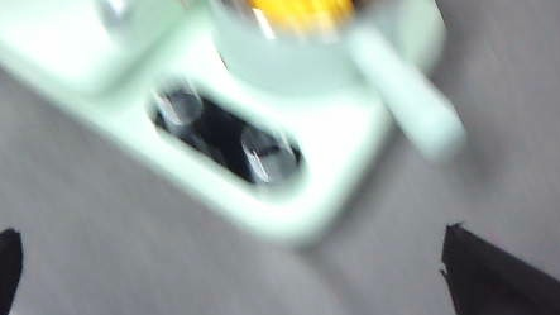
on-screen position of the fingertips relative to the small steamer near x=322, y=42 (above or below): below
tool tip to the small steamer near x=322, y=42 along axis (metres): 0.266
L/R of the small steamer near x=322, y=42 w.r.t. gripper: right
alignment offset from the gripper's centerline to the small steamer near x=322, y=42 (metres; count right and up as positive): (0.061, -0.024)
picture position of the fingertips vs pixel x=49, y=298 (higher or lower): higher
